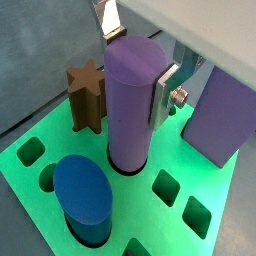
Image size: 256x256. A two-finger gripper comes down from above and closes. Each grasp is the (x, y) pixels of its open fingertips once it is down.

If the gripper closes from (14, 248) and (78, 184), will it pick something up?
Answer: No

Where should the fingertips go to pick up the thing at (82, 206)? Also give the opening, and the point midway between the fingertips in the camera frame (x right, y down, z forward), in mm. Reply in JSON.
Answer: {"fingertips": [[56, 234], [111, 179]], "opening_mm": 59, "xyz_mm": [-35, 52, 145]}

